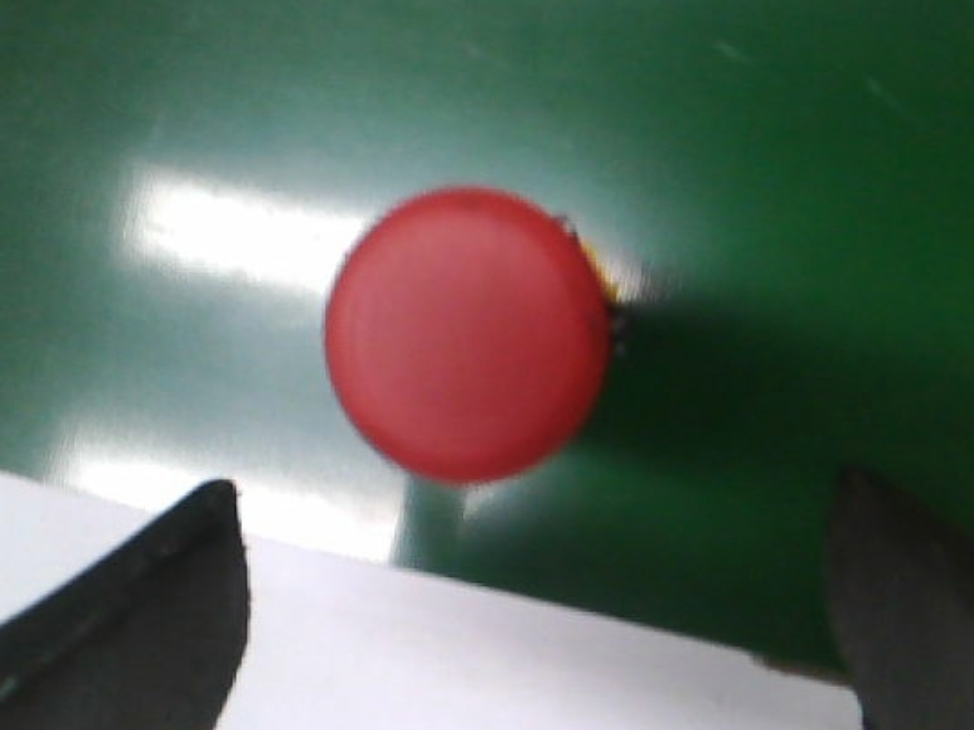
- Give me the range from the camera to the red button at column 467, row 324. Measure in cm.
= 9.3
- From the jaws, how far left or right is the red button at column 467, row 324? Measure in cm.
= left by 1.0
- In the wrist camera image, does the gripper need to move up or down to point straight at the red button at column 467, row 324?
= up
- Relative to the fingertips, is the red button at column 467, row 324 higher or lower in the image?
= higher
